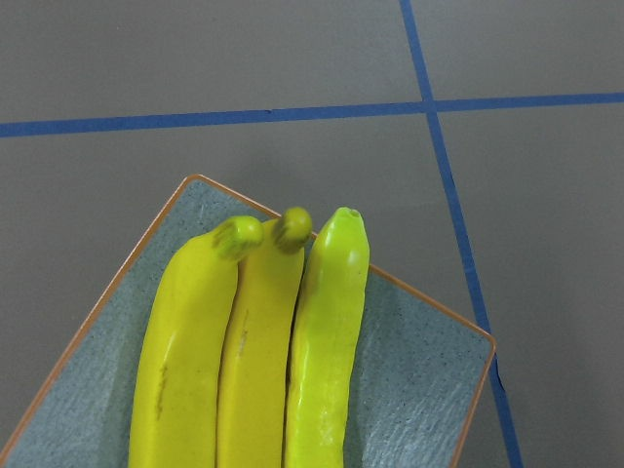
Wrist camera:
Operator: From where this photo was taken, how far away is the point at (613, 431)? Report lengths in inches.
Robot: Depth: 13.6 in.
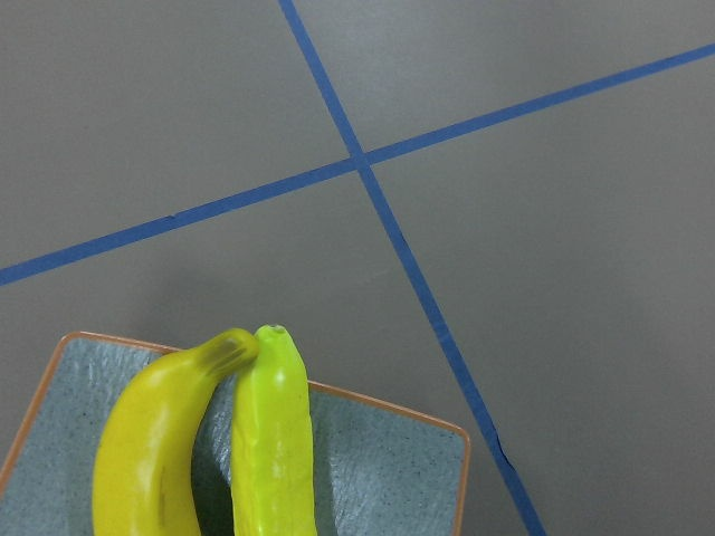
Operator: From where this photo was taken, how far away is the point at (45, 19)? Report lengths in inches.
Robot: Depth: 14.3 in.
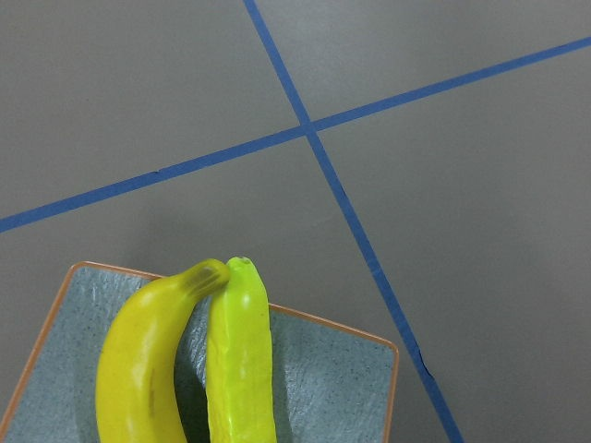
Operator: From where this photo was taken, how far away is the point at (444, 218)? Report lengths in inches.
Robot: Depth: 14.8 in.
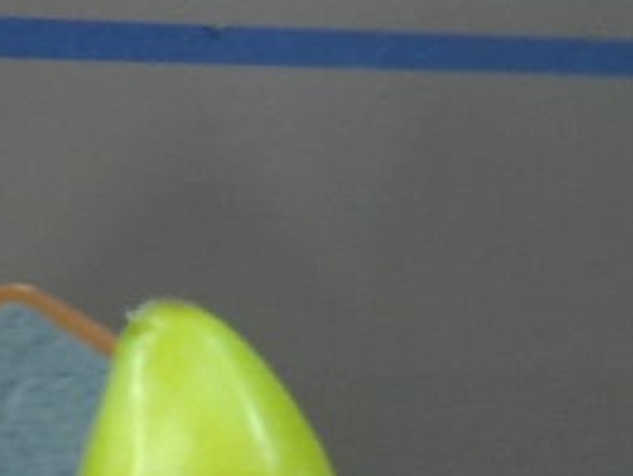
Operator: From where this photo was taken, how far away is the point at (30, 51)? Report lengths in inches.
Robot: Depth: 10.5 in.
